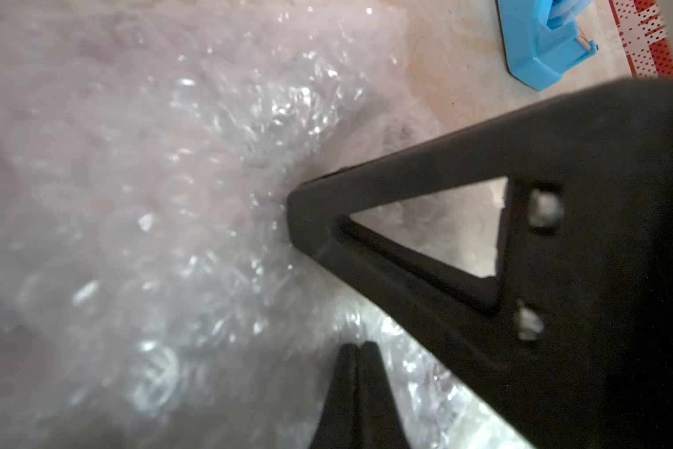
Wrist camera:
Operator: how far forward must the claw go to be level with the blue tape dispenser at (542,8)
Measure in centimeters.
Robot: Something like 17.6 cm.
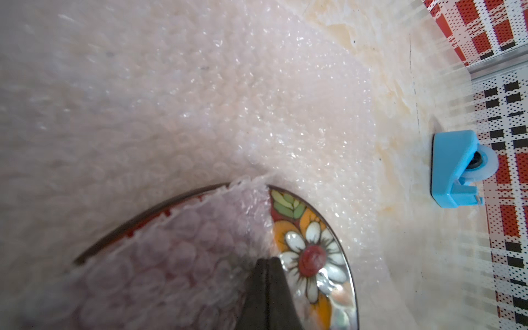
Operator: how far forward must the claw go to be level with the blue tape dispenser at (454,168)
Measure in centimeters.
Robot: Something like 15.3 cm.
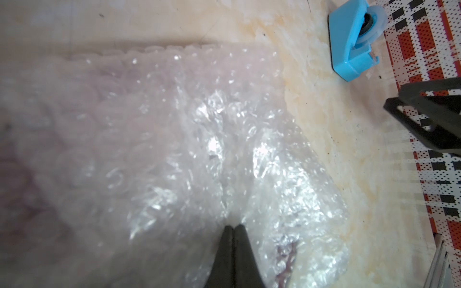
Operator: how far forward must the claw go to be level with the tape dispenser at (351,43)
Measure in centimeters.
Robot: Something like 19.3 cm.
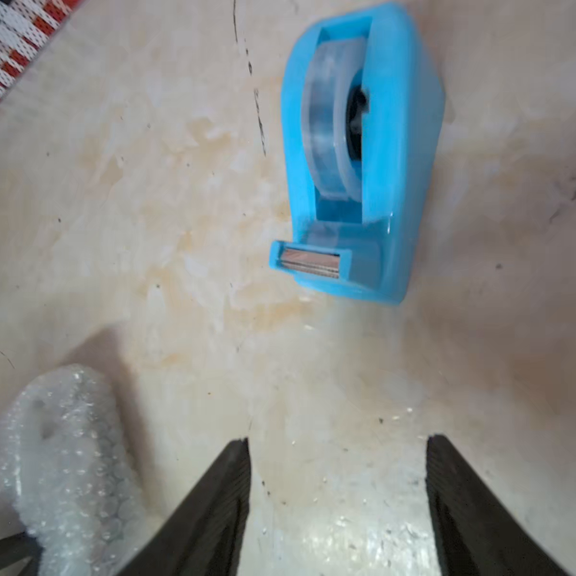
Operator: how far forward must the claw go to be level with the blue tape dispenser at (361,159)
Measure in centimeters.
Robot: Something like 6.4 cm.
